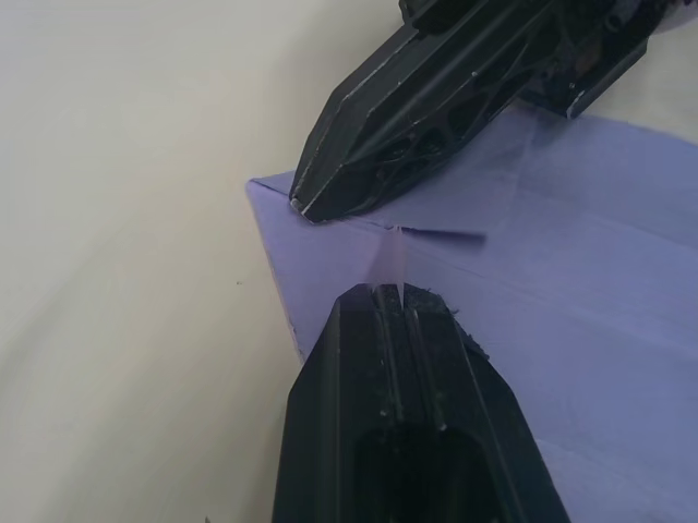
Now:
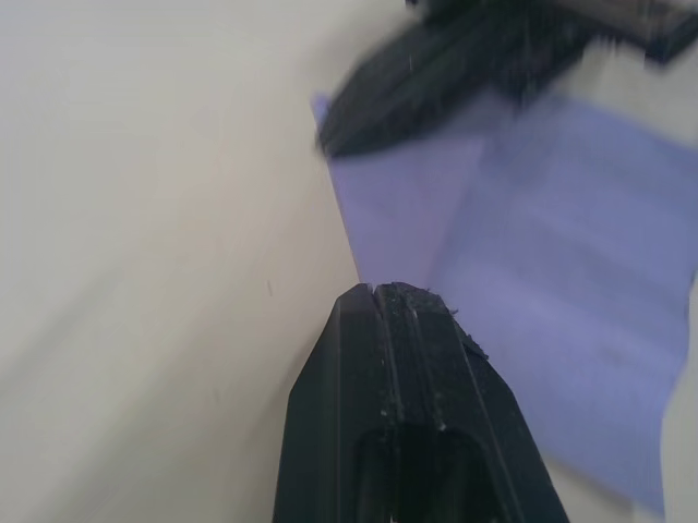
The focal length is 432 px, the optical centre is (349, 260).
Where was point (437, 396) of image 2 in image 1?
on the gripper
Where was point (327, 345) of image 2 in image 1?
on the gripper
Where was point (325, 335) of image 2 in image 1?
on the gripper
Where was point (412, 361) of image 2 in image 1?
on the gripper
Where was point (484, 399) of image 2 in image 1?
on the gripper
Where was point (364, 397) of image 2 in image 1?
on the gripper
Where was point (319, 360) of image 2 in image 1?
on the gripper
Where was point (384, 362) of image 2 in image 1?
on the gripper
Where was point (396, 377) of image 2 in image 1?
on the gripper
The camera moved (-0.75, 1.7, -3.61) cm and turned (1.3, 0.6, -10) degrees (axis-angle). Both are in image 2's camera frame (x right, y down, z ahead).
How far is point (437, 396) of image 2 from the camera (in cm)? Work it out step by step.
In image 1: it moves with the camera, so can't triangulate
Depth ≈ 5.9 cm
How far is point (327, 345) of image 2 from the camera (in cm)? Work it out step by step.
In image 1: it moves with the camera, so can't triangulate
Depth ≈ 6.8 cm
